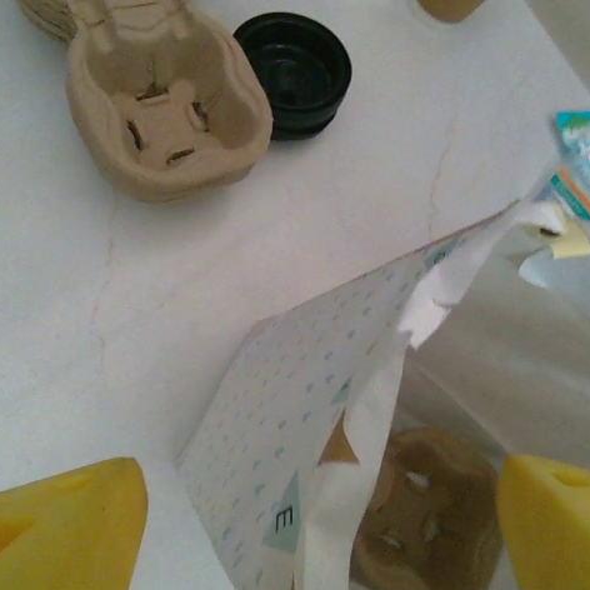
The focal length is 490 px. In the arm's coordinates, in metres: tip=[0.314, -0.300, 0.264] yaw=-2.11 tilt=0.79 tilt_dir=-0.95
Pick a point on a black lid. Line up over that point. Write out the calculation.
Black lid: pixel (294, 73)
Going straight down, the gripper lands at: (182, 446)
Error right in the image: about 0.065 m
Error up in the image: about 0.270 m
Image right, in the arm's axes = (cos(yaw), sin(yaw)) = (cos(-2.11), sin(-2.11)) = (-0.513, -0.858)
Image up, in the arm's axes = (-sin(yaw), cos(yaw)) = (0.858, -0.513)
Move = error right * image right + error up * image up = 0.065 * (-0.513, -0.858) + 0.270 * (0.858, -0.513) = (0.198, -0.194) m
Target = tip + move = (0.314, -0.300) + (0.198, -0.194) = (0.512, -0.494) m
Length of the move = sqrt(0.198^2 + (-0.194)^2) = 0.277 m
Lined up to begin with (within 0.02 m)? 0.277 >= 0.02, so no
